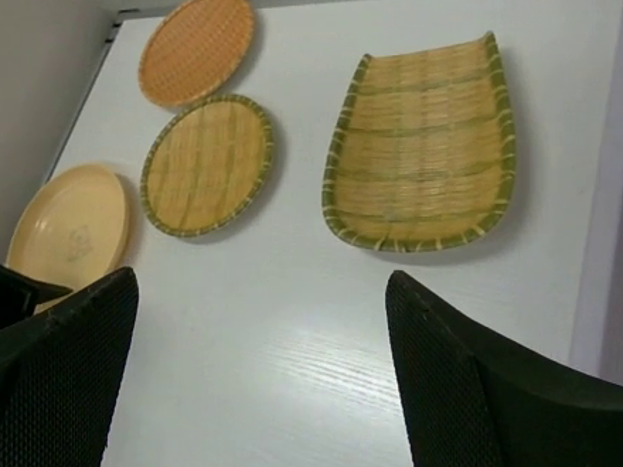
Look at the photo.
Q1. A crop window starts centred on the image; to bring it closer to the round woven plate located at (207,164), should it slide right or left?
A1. Left.

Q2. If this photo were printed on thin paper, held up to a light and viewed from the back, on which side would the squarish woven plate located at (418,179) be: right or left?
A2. Left.

